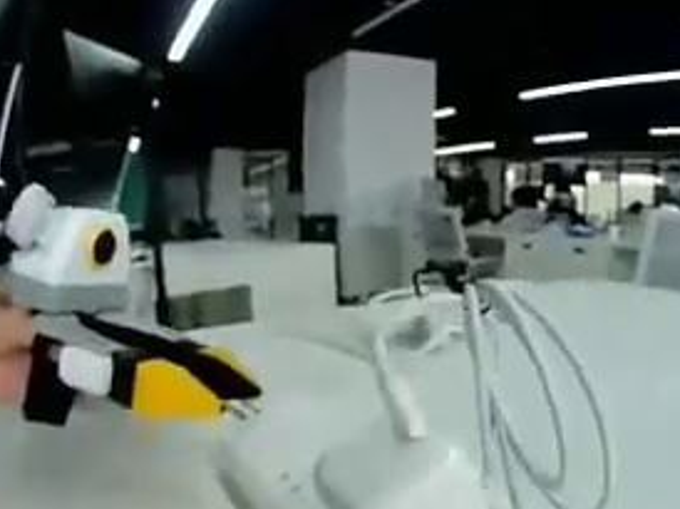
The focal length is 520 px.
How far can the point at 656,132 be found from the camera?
4.307 m

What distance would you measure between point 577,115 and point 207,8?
3.536 m

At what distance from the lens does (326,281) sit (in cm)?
232.0

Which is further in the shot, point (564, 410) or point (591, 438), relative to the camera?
point (564, 410)

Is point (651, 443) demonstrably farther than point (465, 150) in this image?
No

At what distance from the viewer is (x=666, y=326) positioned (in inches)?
23.60

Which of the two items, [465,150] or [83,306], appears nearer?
[83,306]

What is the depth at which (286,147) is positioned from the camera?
18.304ft

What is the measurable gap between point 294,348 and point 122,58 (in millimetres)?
1619

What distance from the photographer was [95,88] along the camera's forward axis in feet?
5.272

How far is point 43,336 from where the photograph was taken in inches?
11.00

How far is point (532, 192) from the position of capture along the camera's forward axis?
4702mm

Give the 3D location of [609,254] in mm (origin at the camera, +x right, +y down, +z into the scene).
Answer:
(1342, -39, 2416)

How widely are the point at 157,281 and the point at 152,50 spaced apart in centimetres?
376.2

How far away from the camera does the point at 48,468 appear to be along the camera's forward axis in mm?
298

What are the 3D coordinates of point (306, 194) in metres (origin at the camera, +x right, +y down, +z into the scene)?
(-0.347, -0.601, 5.287)

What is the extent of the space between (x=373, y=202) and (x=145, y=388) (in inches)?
179.34
